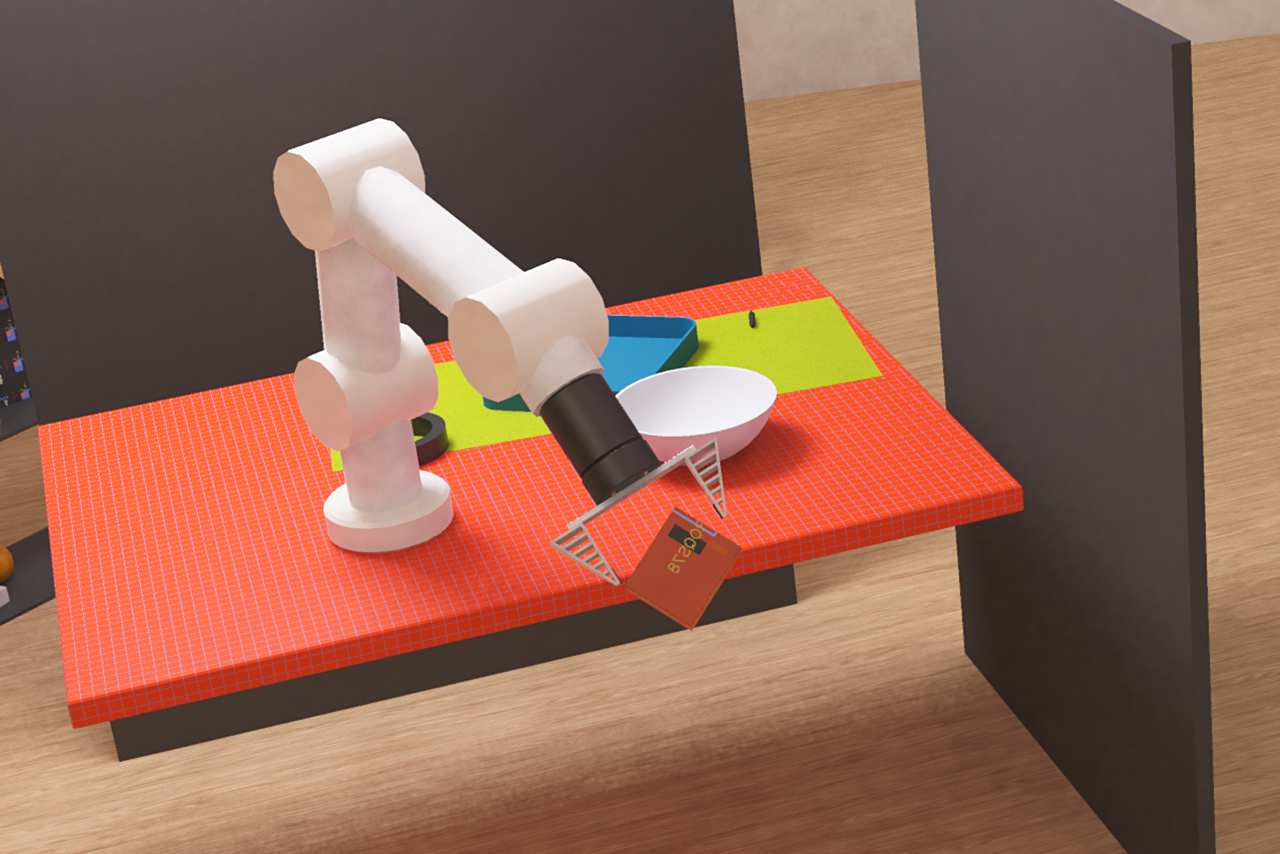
The distance of the bowl at x=699, y=409 from the box at x=683, y=568 is about 1.8 ft.
The distance from the camera to the box at x=683, y=568 is 7.3 ft.
When the surface at x=301, y=719 and the surface at x=731, y=426 are compared by camera distance, the farther is the surface at x=301, y=719.
As the crow flies, the surface at x=301, y=719 to the surface at x=687, y=594 is 4.6 ft.
The camera's distance to the bowl at x=699, y=409 comes out to 9.0 ft.
The distance between the lens and the surface at x=421, y=492 is 8.5 ft.
As far as I can tell, the surface at x=759, y=392 is 8.9 ft from the camera.
